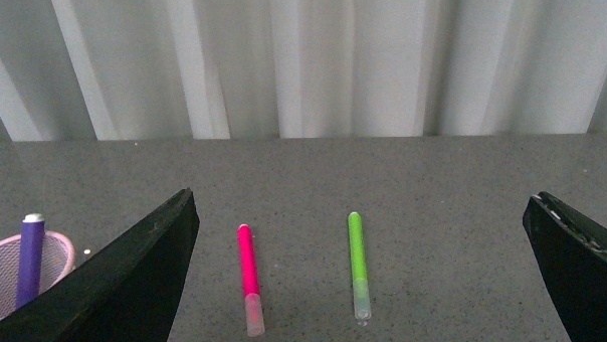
From the viewpoint of someone facing the lens, which side is the purple pen at x=32, y=236 on when compared to the pink pen at x=244, y=233, right or left? right
Which direction should the purple pen at x=32, y=236 be nudged, left or right, to bring it sideways toward the pink pen at x=244, y=233 in the picture? right
Which of the purple pen at x=32, y=236 or the pink pen at x=244, y=233 could the wrist camera touch with a shorter straight move? the purple pen
